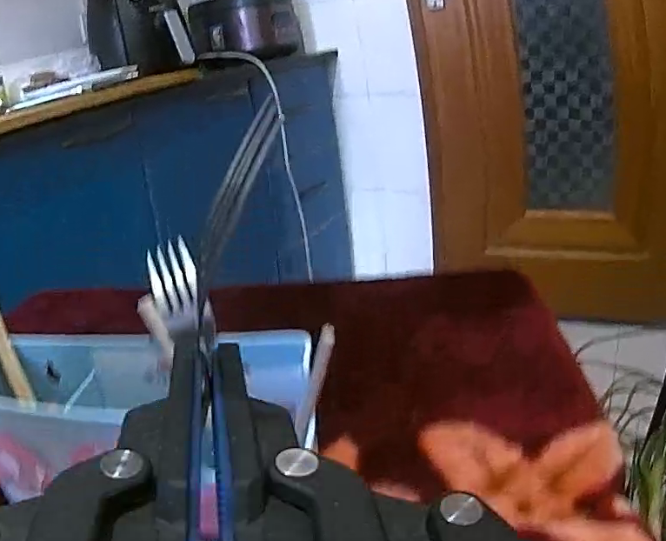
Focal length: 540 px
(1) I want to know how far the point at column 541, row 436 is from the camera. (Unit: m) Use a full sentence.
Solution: The range from the camera to the point at column 541, row 436 is 0.310 meters.
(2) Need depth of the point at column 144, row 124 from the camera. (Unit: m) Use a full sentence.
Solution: The z-distance from the camera to the point at column 144, row 124 is 0.970 meters.
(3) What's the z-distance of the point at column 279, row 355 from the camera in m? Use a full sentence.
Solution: The range from the camera to the point at column 279, row 355 is 0.264 meters.
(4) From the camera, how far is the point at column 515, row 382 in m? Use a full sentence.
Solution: The point at column 515, row 382 lies at roughly 0.364 meters from the camera.
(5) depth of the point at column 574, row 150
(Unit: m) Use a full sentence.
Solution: The point at column 574, row 150 appears at a camera distance of 1.262 meters.
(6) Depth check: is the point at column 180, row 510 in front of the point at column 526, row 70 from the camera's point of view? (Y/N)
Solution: Y.
